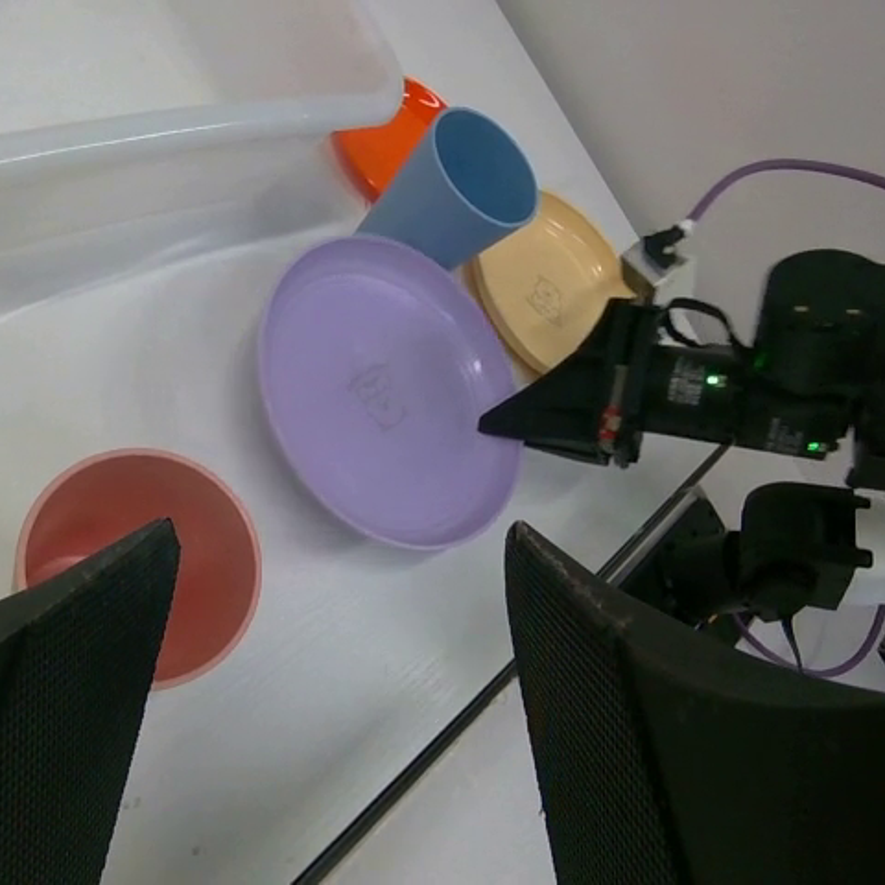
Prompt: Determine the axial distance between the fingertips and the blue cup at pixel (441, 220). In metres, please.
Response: 0.308m.

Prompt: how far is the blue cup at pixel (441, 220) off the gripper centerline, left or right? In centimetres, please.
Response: 5.0cm right.

